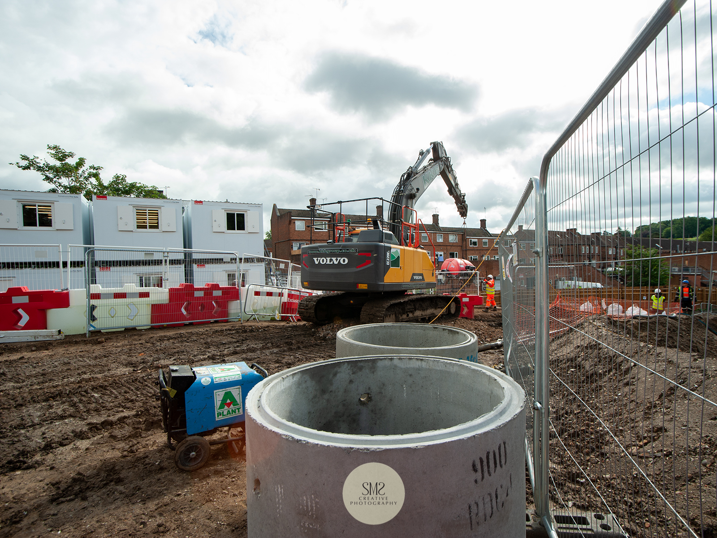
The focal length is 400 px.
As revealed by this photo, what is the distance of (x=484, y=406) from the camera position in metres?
2.48

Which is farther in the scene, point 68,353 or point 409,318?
point 409,318

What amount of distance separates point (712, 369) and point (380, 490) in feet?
7.92

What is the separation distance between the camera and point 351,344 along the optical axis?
12.4 feet

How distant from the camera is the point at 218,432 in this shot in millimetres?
4289

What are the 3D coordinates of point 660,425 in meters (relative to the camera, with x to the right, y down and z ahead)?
(2.28, 1.18, 2.96)

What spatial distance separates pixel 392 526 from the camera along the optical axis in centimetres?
148

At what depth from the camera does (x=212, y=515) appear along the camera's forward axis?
9.61 ft

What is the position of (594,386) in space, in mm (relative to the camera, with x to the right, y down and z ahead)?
(1815, 906, 3033)

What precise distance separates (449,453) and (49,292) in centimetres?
1065

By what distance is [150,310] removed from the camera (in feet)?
34.5

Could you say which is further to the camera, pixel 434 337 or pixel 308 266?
pixel 308 266

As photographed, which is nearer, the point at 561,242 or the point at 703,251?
the point at 703,251

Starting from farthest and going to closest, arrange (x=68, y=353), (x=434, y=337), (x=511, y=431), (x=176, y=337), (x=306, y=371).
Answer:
(x=176, y=337) → (x=68, y=353) → (x=434, y=337) → (x=306, y=371) → (x=511, y=431)

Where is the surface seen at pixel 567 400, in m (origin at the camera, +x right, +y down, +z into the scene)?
(1.61, 1.01, 3.03)

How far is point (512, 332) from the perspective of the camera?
419 centimetres

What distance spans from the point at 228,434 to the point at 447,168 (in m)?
11.3

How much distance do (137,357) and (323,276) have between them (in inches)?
154

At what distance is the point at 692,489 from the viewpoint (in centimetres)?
236

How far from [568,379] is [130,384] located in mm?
5587

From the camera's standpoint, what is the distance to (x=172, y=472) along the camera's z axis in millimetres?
3516

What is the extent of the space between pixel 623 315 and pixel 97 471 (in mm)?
4177

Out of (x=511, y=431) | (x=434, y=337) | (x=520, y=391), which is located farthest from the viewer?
(x=434, y=337)
